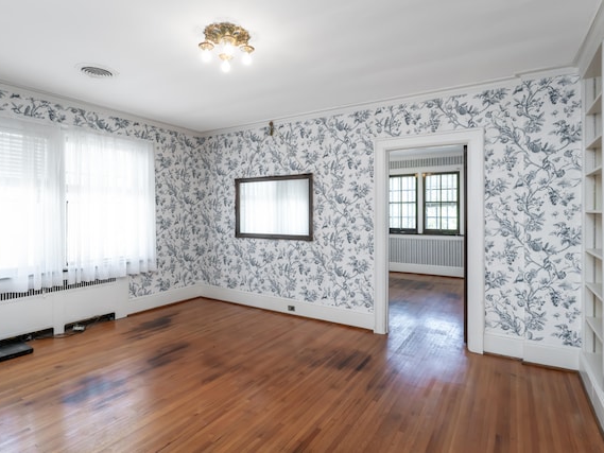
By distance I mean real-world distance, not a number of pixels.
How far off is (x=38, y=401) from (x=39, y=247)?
1.79m

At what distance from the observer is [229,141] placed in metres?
5.40

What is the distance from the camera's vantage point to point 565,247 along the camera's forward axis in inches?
126

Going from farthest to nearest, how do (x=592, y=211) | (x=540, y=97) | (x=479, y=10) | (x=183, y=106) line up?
(x=183, y=106) > (x=540, y=97) > (x=592, y=211) > (x=479, y=10)

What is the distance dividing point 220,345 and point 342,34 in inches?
121

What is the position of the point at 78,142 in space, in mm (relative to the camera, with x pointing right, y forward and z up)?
(-2617, 4050, 979)

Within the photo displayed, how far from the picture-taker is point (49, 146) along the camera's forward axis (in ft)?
12.4

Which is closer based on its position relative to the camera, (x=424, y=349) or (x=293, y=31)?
(x=293, y=31)

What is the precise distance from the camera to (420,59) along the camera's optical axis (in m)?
3.01

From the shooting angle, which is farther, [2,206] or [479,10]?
[2,206]

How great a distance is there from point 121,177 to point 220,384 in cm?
304

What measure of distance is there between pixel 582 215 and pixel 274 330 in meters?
3.20

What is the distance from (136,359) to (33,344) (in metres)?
1.30

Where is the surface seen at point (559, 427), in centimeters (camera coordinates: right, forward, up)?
(166, 235, -129)

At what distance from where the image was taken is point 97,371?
3.02 metres

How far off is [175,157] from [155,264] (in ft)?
5.29

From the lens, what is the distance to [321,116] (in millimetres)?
4511

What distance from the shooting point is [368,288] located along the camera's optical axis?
4238 millimetres

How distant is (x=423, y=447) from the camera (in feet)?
6.94

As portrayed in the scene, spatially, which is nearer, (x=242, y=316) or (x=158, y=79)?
(x=158, y=79)

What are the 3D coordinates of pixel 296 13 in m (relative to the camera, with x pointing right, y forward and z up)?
(-0.04, 2.27, 1.36)

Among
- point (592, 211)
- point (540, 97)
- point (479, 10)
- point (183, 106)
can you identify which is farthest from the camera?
point (183, 106)

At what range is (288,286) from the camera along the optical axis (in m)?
4.88
